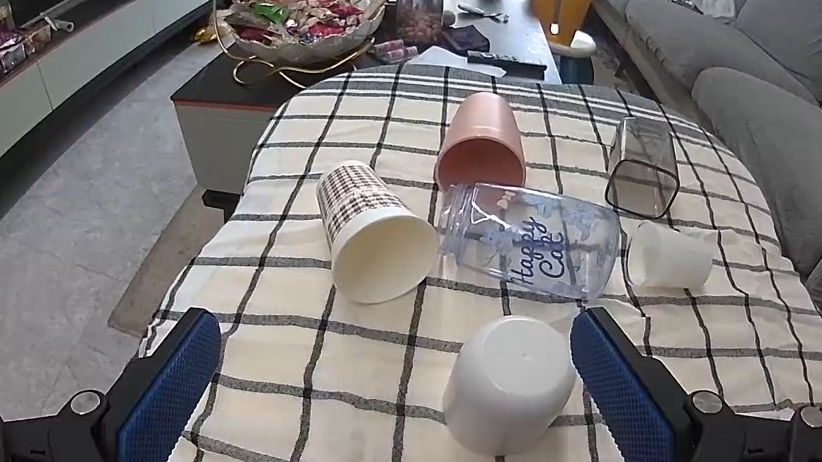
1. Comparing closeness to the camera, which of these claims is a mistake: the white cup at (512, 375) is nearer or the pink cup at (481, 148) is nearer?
The pink cup is nearer
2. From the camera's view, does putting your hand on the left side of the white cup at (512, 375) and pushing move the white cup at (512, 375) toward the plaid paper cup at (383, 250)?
No
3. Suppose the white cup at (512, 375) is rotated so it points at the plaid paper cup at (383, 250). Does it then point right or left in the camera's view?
Left
